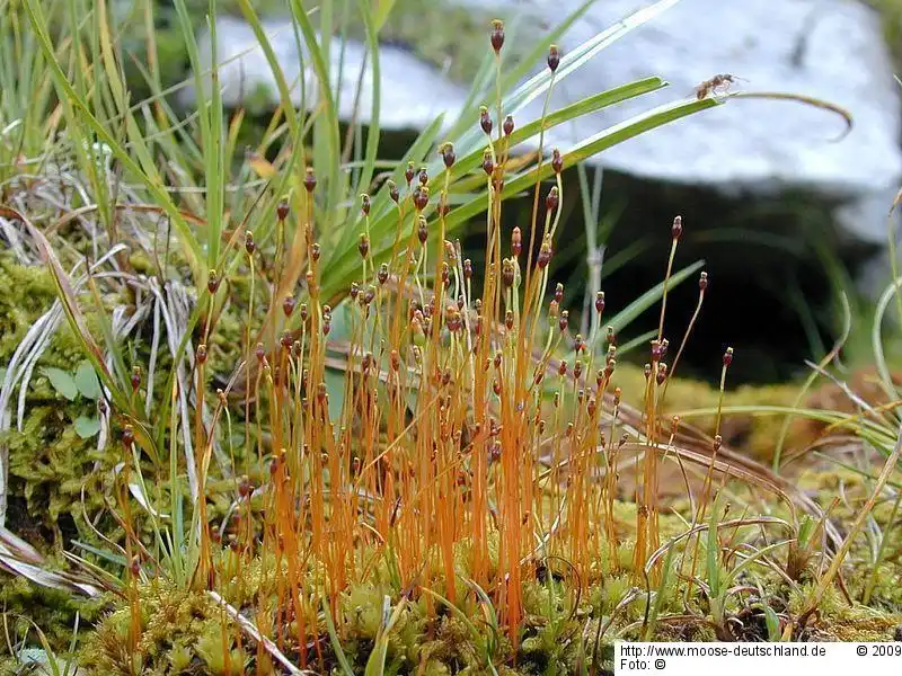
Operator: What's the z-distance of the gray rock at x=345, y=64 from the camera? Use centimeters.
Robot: Seen from the camera, the gray rock at x=345, y=64 lies at a depth of 37.9 cm.
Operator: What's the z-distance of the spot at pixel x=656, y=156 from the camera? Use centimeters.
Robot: Seen from the camera, the spot at pixel x=656, y=156 lies at a depth of 37.5 cm.
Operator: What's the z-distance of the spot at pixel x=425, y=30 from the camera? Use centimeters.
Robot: Seen from the camera, the spot at pixel x=425, y=30 lies at a depth of 39.6 cm.
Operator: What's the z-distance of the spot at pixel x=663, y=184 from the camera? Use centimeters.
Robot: Seen from the camera, the spot at pixel x=663, y=184 lies at a depth of 36.7 cm.
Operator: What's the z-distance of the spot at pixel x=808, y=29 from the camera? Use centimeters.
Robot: Seen from the camera, the spot at pixel x=808, y=29 lies at a depth of 41.4 cm.
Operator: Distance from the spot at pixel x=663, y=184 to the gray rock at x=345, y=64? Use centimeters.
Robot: The estimated distance from the spot at pixel x=663, y=184 to the gray rock at x=345, y=64 is 10.1 cm.
